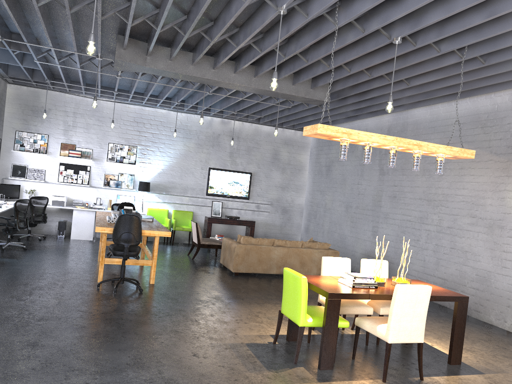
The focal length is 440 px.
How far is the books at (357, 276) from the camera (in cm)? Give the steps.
Endpoints: (342, 275), (374, 277)
Real size ≈ 35.6 cm
Size in the image = √((374 − 342)² + (277 − 275)²) = 32 px
Depth = focal length × real size ÷ size in the image = 440 × 35.6 ÷ 32 = 489.5 cm
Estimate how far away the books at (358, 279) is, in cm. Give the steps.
Endpoints: (340, 277), (375, 281)
Real size ≈ 39.3 cm
Size in the image = √((375 − 340)² + (281 − 277)²) = 35 px
Depth = focal length × real size ÷ size in the image = 440 × 39.3 ÷ 35 = 494.1 cm
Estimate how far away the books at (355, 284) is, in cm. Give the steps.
Endpoints: (338, 281), (377, 287)
Real size ≈ 44.7 cm
Size in the image = √((377 − 338)² + (287 − 281)²) = 39 px
Depth = focal length × real size ÷ size in the image = 440 × 44.7 ÷ 39 = 504.3 cm
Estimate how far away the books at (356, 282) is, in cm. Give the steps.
Endpoints: (338, 281), (377, 285)
Real size ≈ 44.4 cm
Size in the image = √((377 − 338)² + (285 − 281)²) = 39 px
Depth = focal length × real size ÷ size in the image = 440 × 44.4 ÷ 39 = 500.9 cm
